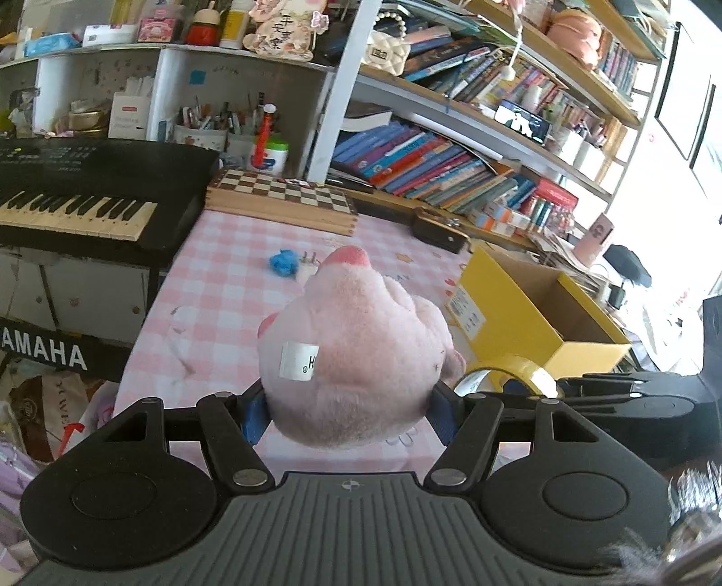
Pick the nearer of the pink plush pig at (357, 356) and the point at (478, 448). The point at (478, 448)
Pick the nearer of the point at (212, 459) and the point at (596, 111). The point at (212, 459)
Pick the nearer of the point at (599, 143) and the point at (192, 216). The point at (192, 216)
